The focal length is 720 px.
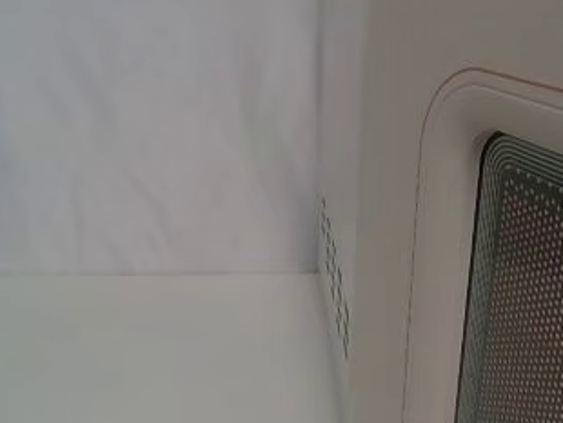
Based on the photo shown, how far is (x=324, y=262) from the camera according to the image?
52.4cm

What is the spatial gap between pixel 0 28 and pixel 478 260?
1.382ft

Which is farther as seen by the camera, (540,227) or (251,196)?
(251,196)

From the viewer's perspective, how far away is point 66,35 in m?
0.52

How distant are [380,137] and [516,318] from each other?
79mm

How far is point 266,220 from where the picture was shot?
22.41 inches

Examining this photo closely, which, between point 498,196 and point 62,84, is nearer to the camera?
point 498,196

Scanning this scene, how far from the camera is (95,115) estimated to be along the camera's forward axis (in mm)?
541

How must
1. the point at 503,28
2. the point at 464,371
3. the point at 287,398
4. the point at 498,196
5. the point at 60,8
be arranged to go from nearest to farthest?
the point at 503,28 < the point at 498,196 < the point at 464,371 < the point at 287,398 < the point at 60,8

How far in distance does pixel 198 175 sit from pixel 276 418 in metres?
0.21

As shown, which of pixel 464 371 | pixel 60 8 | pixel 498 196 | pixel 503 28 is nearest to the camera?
pixel 503 28

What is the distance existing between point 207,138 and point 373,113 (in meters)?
0.32

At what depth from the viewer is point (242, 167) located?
21.81 inches

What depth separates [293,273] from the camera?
0.58m

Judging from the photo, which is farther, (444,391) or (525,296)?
(444,391)

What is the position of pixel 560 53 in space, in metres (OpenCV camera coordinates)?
(0.060, -0.034, 0.151)

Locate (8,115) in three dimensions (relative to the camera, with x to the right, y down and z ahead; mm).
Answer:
(-193, -68, 541)

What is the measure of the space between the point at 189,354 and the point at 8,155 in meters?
0.21

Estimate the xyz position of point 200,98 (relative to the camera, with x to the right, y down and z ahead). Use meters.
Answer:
(-0.057, -0.081, 0.535)

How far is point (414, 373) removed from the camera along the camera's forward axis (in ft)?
0.76

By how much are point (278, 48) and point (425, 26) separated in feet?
1.06

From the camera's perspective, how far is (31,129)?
0.55 metres

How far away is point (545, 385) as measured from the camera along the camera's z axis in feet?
0.60
